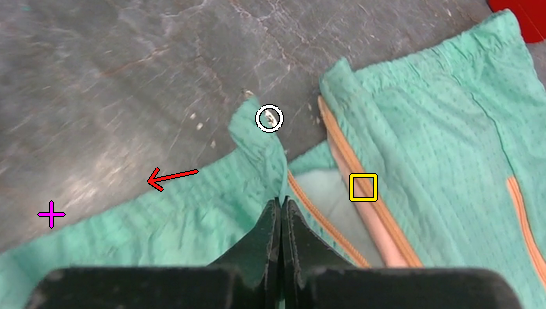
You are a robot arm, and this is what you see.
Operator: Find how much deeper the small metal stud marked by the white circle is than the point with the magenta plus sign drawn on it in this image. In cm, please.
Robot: 3.9
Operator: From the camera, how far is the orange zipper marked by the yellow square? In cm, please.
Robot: 20.0
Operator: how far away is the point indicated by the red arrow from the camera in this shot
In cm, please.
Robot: 19.6
